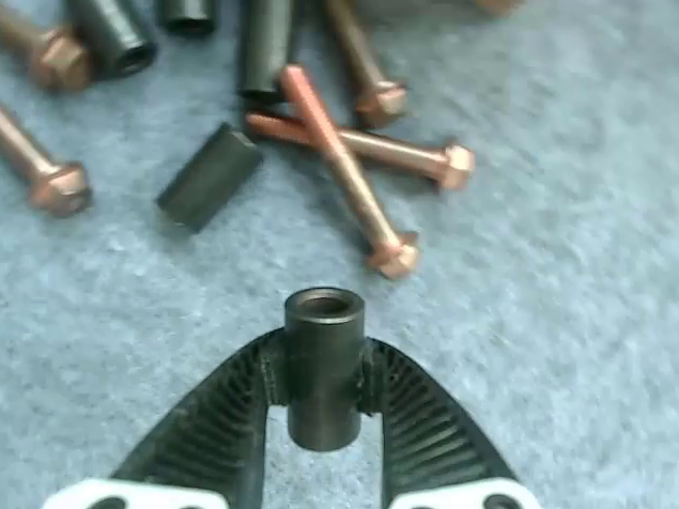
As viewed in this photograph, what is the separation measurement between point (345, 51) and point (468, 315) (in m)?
0.099

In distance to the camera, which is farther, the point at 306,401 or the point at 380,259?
the point at 380,259

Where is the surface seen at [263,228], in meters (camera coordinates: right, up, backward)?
(-0.026, 0.009, -0.167)

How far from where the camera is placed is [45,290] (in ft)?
0.548

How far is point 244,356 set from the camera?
114 mm

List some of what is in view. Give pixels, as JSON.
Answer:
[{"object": "black sleeve", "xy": [323, 320]}]

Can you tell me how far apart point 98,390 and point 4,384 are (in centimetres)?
3.2

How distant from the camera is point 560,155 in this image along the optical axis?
0.167m

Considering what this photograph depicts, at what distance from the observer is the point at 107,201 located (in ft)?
0.541

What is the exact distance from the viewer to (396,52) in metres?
0.162

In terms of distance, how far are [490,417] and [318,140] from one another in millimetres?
117

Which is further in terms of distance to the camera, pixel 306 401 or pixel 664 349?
pixel 664 349

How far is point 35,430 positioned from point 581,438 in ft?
0.648

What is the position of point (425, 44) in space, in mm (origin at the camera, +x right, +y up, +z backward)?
(29, 71, -162)

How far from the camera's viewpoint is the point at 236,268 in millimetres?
168

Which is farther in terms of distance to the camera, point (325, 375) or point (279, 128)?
point (279, 128)

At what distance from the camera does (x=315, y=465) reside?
0.176 meters

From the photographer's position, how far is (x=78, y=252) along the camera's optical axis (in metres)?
0.166
